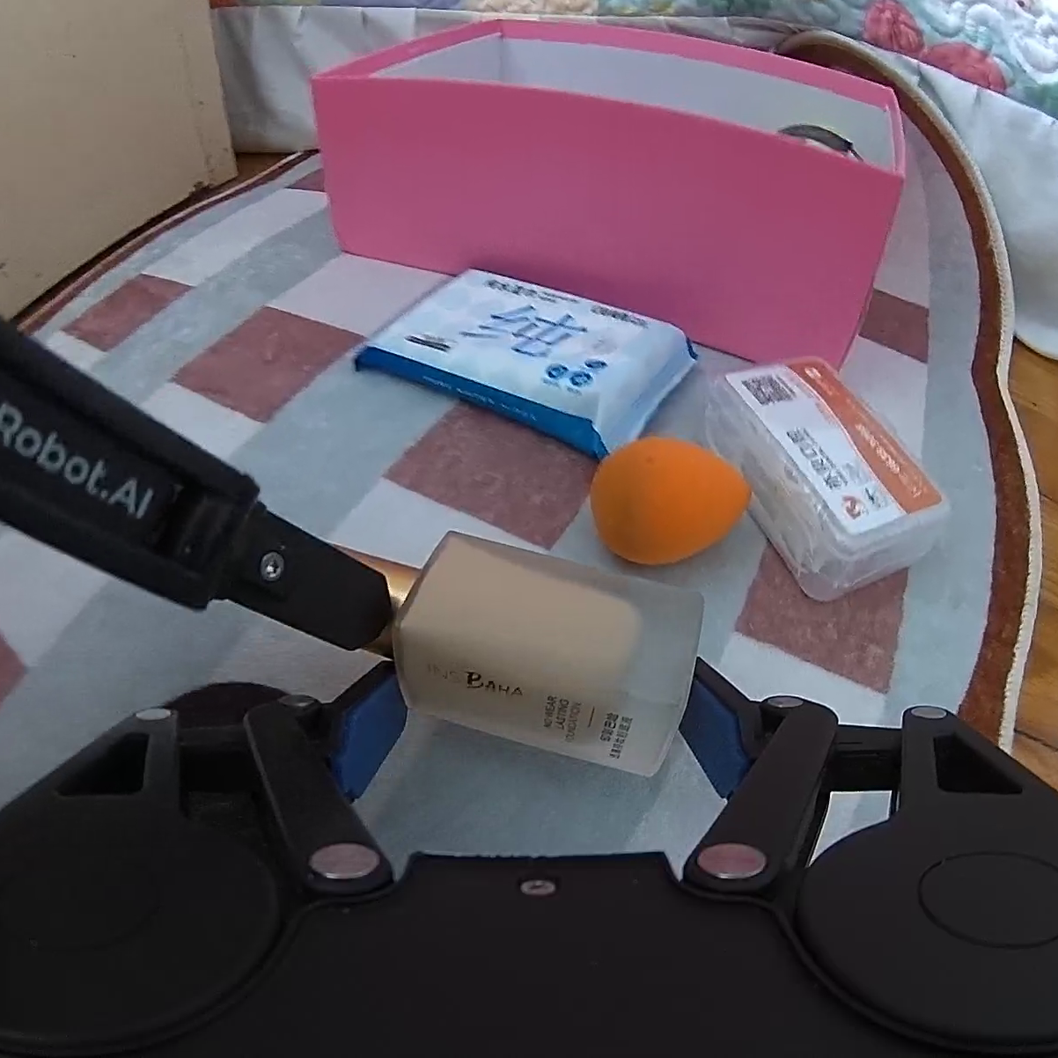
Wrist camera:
Operator: narrower than 0.7 in, the orange sponge at (668,498)?
Robot: no
Operator: Could you figure out which of the orange sponge at (668,498) and the wipes at (528,353) is farther away?
Robot: the wipes
Operator: Taking depth into account, what's the distance between the pink box at (606,177) and the orange sponge at (668,498)?
Robot: approximately 5.8 in
